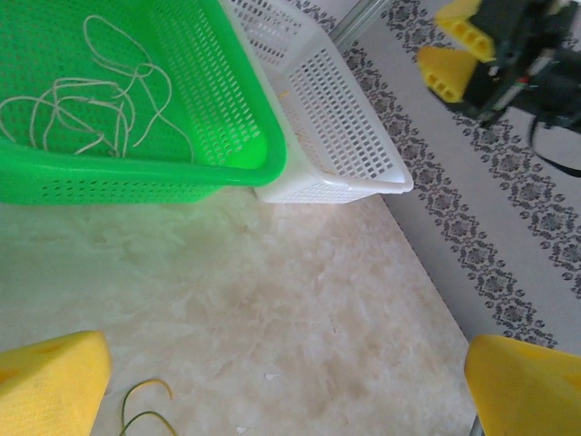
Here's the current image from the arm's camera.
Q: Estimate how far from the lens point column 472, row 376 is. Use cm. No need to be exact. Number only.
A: 9
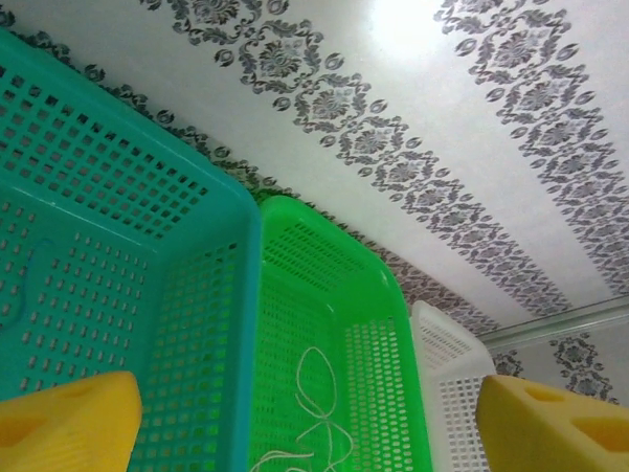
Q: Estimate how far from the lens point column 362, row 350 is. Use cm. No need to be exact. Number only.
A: 53
